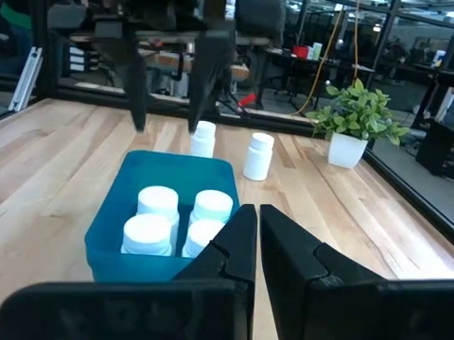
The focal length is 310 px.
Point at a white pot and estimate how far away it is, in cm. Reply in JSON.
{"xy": [346, 147], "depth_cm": 58.8}
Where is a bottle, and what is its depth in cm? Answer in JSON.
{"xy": [256, 169], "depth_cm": 49.4}
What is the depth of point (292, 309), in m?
0.07
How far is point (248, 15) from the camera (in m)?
0.24
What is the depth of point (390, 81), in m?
3.86
